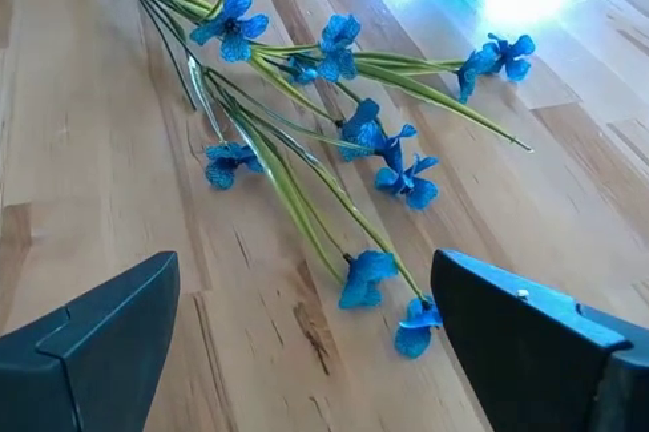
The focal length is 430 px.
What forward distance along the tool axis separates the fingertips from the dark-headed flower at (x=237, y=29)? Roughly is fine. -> around 14 centimeters
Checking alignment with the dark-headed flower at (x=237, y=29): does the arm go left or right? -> left
